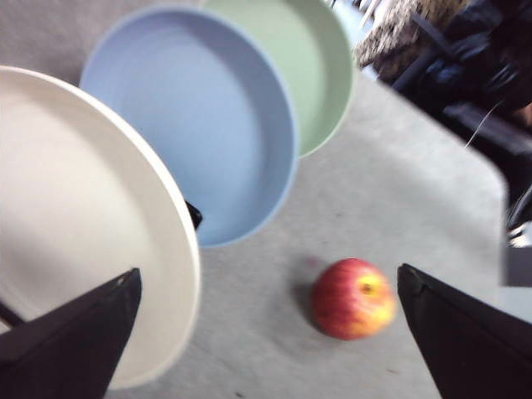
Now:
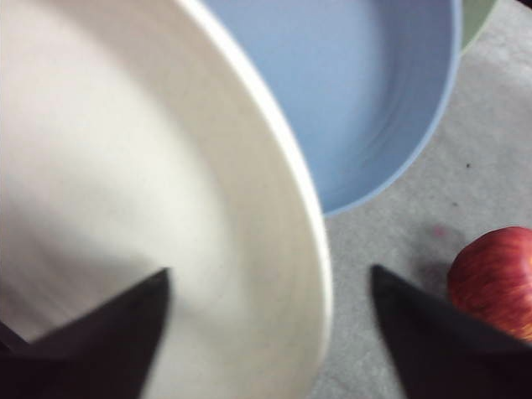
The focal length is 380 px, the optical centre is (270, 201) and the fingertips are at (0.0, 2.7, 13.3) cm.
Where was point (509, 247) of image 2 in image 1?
[341, 270]
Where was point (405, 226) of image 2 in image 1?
[287, 257]
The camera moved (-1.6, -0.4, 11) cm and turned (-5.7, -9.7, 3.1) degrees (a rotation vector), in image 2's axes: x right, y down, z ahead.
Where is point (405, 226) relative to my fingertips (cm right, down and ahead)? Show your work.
In image 1: (287, 257)
Lens distortion: small
Corrected for the turn = (287, 257) rotated by (5.7, 9.7, -3.1) degrees = (354, 217)
Parallax in x = 354 - 405 = -51 px
Pixels from centre = 354 - 270 = 84 px
Depth = (focal length * move right - pixels from centre * move ahead) / parallax = (380 * (-1.6) - 84 * 11) / (-51) = (-608 - 924) / (-51) = -1532 / (-51) = 30.0 cm
Right of the camera = (x - centre x) * depth / focal length = (405 - 270) * 30.0 / 380 = 10.7 cm
Down from the camera = (y - centre y) * depth / focal length = (226 - 201) * 30.0 / 380 = 2.0 cm
From the fingertips = (right, down, depth) - fingertips = (10.7, 2.0, 30.0) - (0.0, 2.7, 13.3) = (10.7, -0.7, 16.7) cm
Would the fingertips close on that exact spot? no
